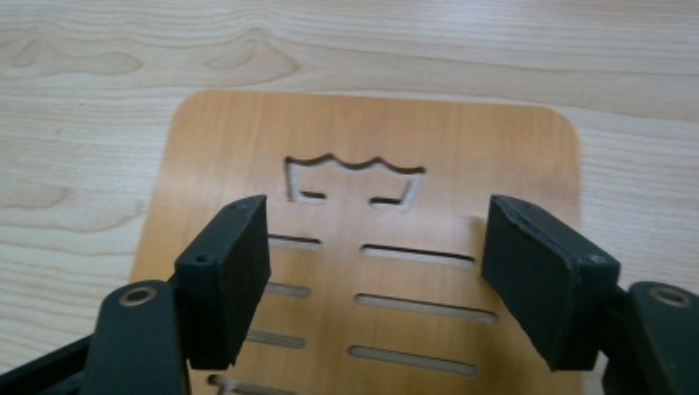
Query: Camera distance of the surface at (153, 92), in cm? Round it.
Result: about 15 centimetres
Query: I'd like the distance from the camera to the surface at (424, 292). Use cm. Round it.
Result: about 11 centimetres
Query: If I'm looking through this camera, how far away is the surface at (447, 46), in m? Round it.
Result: about 0.13 metres
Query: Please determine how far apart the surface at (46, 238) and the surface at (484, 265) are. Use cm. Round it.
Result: about 15 centimetres
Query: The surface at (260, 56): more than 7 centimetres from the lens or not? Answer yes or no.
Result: yes
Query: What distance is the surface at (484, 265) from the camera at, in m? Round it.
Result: about 0.11 metres
